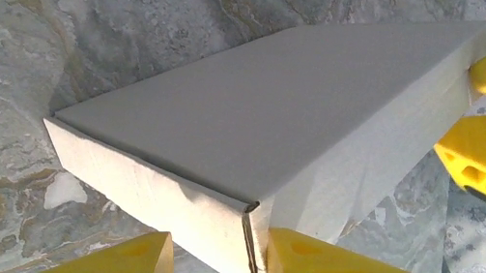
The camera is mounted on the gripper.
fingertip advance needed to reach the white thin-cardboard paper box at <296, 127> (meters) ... 0.036
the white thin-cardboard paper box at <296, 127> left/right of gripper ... right
